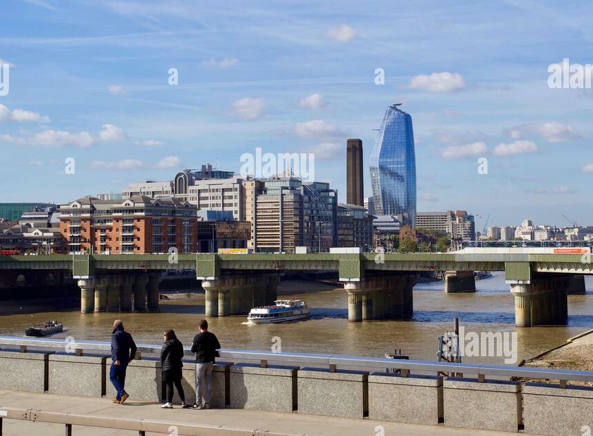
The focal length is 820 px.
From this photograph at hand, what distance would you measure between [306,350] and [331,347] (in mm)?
4009

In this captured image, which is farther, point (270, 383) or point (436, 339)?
point (436, 339)

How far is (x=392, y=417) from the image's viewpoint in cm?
1396

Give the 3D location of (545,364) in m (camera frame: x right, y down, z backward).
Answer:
(17.45, 10.26, -58.31)

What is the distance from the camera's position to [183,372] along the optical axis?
52.6 ft

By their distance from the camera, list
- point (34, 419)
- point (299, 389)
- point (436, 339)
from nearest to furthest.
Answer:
point (34, 419) → point (299, 389) → point (436, 339)

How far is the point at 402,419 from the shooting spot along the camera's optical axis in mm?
13887

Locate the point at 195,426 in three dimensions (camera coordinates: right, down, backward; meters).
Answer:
(-1.42, 2.94, -11.60)

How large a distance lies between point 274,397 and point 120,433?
286 centimetres

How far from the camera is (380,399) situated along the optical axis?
14.1 metres

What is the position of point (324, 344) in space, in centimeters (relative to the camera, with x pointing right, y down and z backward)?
(255, 1161, -7588)

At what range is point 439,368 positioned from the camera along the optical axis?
45.5 ft

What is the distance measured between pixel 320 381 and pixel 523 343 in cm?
6501

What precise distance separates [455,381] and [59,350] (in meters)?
8.67

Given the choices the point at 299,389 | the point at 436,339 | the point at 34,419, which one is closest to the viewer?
the point at 34,419

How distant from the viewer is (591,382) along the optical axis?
12.8 meters

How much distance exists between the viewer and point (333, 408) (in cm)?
1441

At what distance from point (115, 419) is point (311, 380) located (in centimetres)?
397

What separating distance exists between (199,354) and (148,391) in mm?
1653

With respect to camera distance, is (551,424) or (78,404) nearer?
(551,424)

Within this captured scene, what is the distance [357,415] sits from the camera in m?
14.2

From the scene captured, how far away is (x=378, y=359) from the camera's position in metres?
14.6
